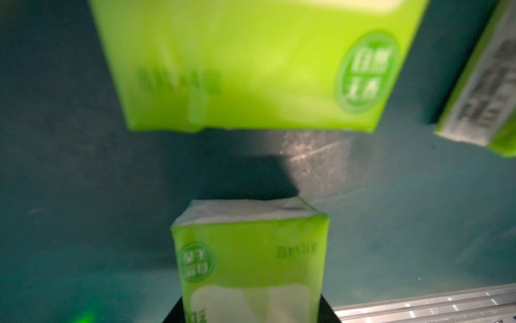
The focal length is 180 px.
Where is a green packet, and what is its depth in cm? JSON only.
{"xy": [251, 247], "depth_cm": 5.7}
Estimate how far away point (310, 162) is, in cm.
7.5
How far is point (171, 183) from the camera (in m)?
0.072
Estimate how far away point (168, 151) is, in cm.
6.5
